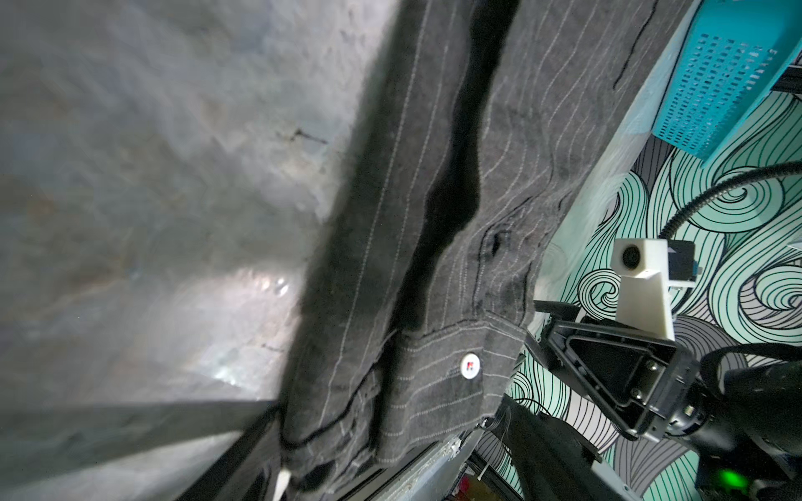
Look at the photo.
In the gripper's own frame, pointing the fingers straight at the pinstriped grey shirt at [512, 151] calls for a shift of 1.7 inches to the right and 2.9 inches up.
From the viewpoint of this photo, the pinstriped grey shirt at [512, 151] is 3.8 inches away.
